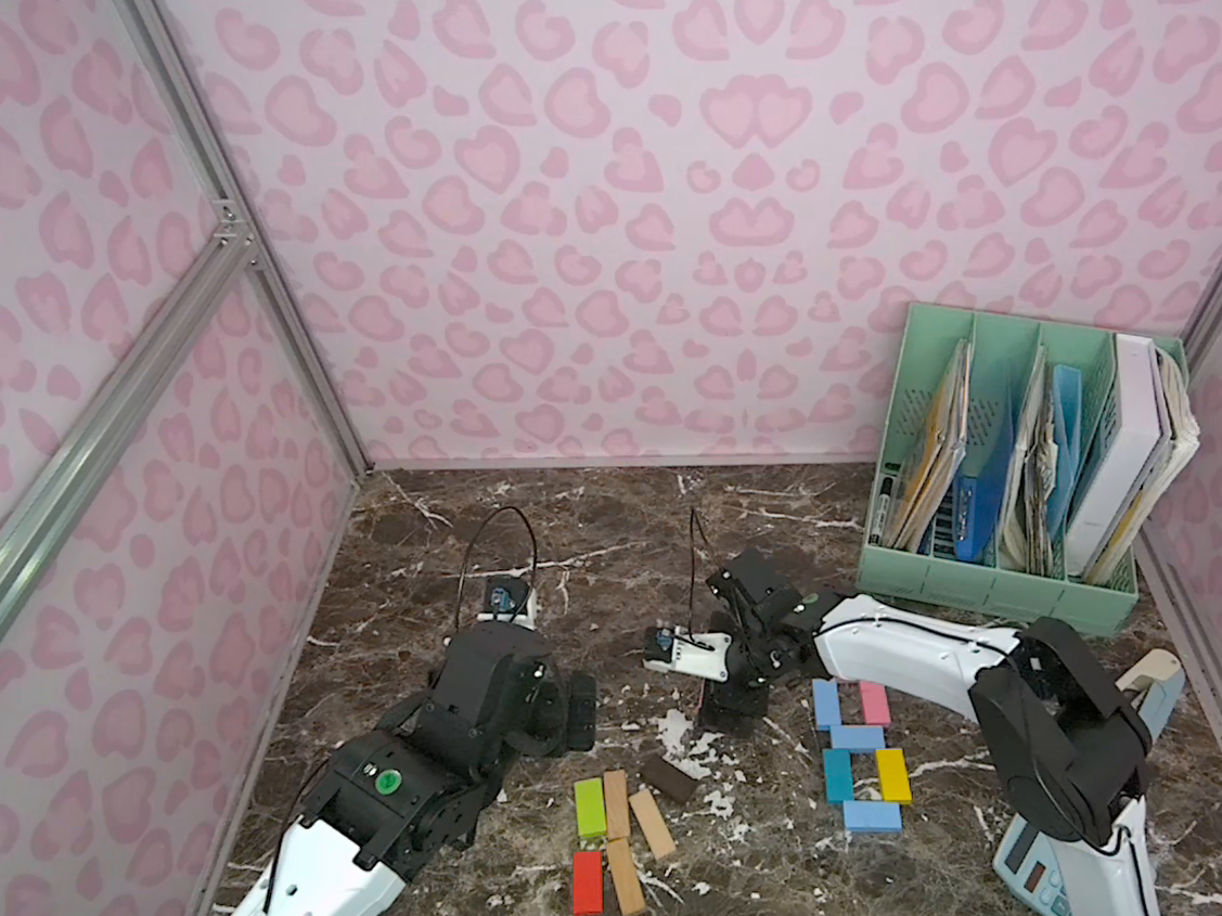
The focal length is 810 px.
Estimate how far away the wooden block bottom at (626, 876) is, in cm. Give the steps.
Actual size ≈ 7.7 cm
Endpoints: (618, 838), (635, 915)
Apparent size = √((635 − 618)² + (915 − 838)²) = 79 px
Depth = focal length × actual size / apparent size = 810 × 7.7 / 79 = 78.9 cm
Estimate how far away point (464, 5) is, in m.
0.818
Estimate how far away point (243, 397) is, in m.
0.997
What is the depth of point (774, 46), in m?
0.847
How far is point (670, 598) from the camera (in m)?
1.077
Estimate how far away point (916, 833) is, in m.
0.879
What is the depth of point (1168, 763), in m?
0.925
